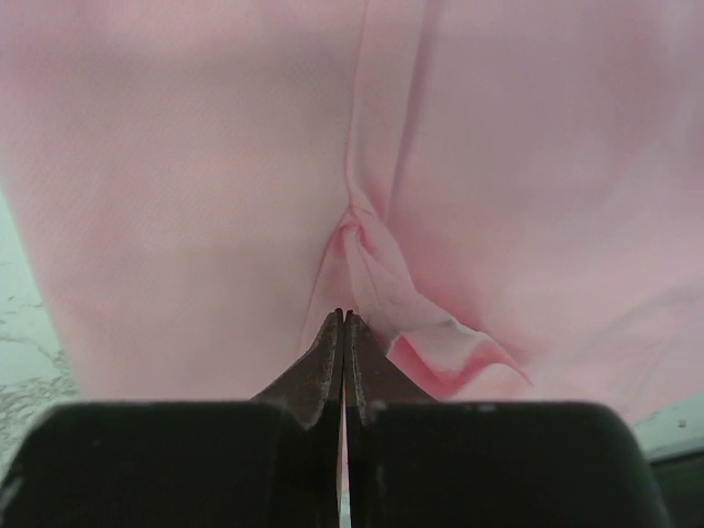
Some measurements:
Q1. Distance from camera: which is greater, point (x=56, y=340) or point (x=641, y=442)?
A1. point (x=641, y=442)

Q2. Work out how far point (x=176, y=110) is from the camera's viewpoint.
A2. 122 mm

Q3. Need depth of point (x=91, y=221) from the camera.
A3. 132 mm

Q4. What depth does the camera see point (x=441, y=96) at?
A4. 138 mm

Q5. distance from camera to point (x=382, y=162)?
A5. 146 mm

Q6. i need the depth for point (x=122, y=165)
A6. 126 mm

